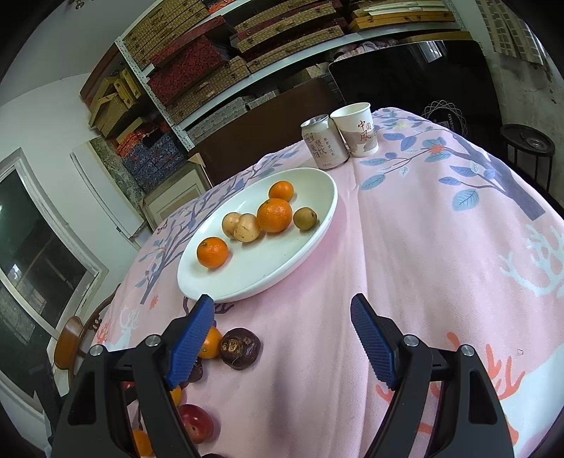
Prompt: Give the depth of the paper cup located at (356, 129) relative to the camera. Round it.
Response: Roughly 30 centimetres

Prompt: Measure how far the white oval plate located at (303, 254) and the paper cup located at (356, 129) are from each other. Round it.
Response: Roughly 24 centimetres

Prompt: How much distance separates the camera from the white oval plate located at (303, 254)? Round it.
Response: Roughly 20 centimetres

Prompt: distance from camera to the can located at (323, 142)? Round it.
Response: Roughly 33 centimetres

Prompt: Please estimate how far the spot at (422, 287) lies from the can located at (323, 142). Round it.
Response: Roughly 28 centimetres

Prompt: ok so the spot at (354, 86) and the spot at (426, 337), which one is further away from the camera in this shot
Response: The spot at (354, 86)

